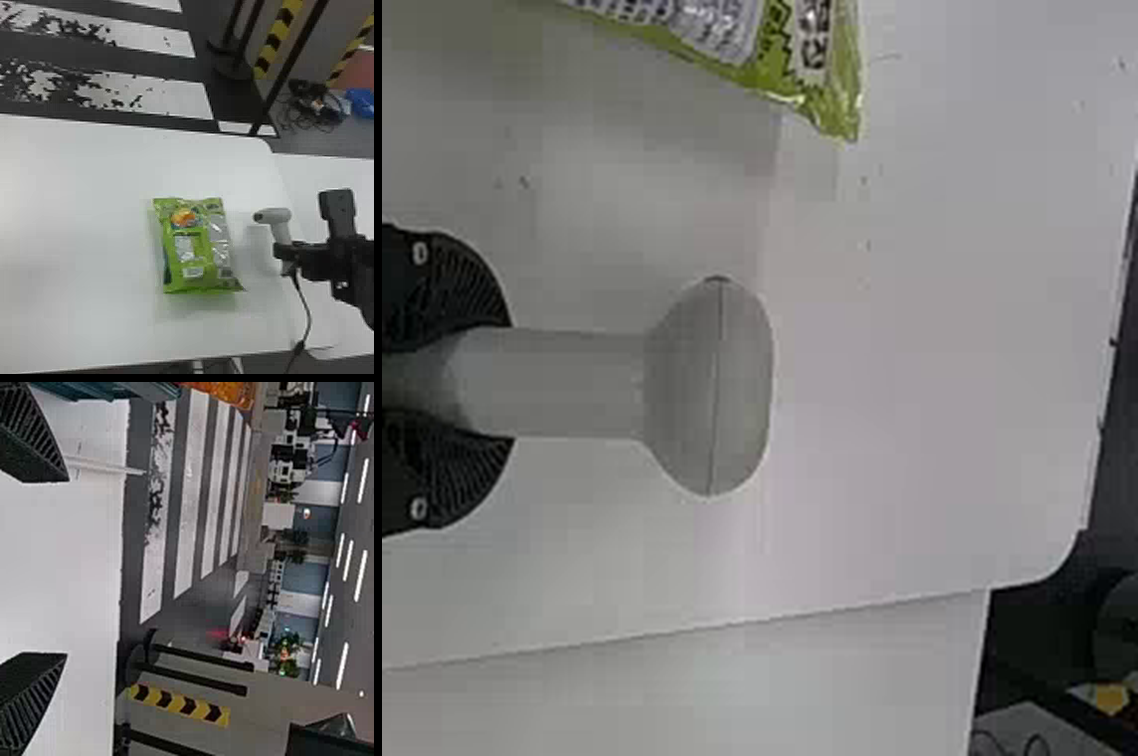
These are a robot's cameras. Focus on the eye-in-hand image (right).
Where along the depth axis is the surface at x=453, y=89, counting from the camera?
21.9 centimeters
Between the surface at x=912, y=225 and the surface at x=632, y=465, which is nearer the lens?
the surface at x=632, y=465
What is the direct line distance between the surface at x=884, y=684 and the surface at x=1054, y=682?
176.6 centimeters
